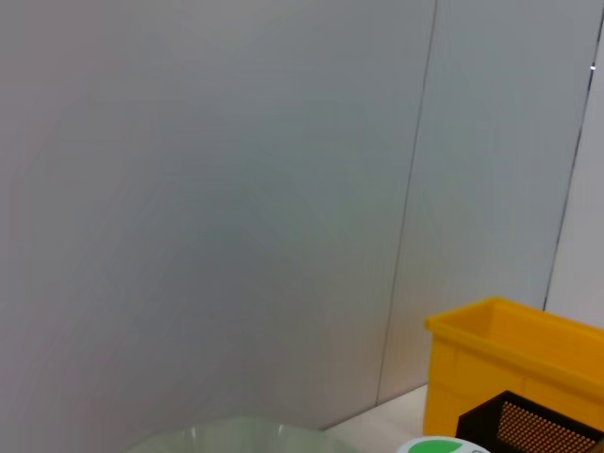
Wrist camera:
What's the distance from my viewpoint to the point at 499,19?
=> 609 millimetres
Quick one: depth of the point at 61,424?
=> 359 millimetres
What's the depth of the point at 351,394 in this frame?
=> 576 millimetres
